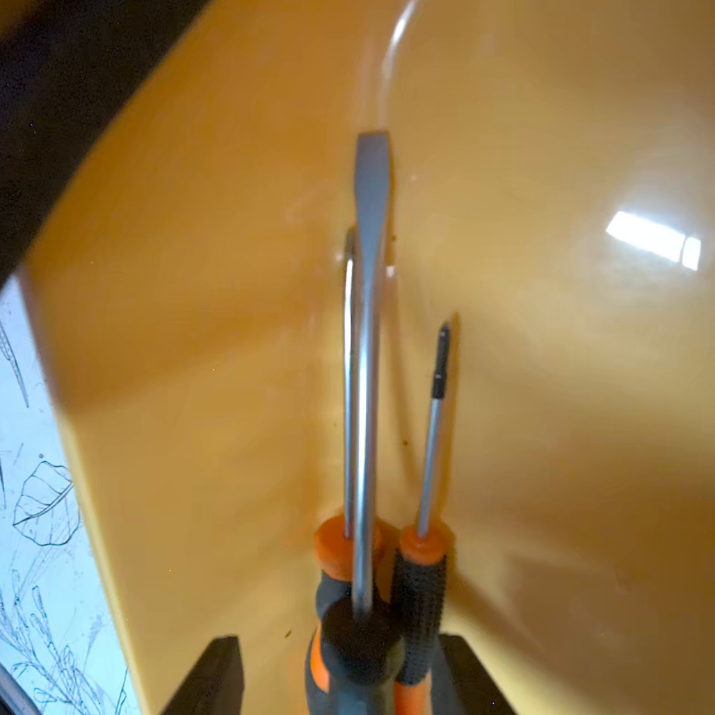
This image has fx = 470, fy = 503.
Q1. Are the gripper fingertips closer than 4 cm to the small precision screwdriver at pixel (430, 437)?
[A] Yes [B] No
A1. [B] No

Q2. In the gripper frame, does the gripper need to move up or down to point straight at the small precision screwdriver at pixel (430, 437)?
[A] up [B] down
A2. [A] up

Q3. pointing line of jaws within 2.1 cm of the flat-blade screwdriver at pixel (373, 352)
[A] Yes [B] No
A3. [B] No

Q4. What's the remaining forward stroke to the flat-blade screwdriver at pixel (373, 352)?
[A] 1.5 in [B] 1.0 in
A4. [A] 1.5 in

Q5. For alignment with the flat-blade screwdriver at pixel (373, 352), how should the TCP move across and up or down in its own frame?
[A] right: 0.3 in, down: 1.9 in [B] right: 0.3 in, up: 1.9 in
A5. [B] right: 0.3 in, up: 1.9 in

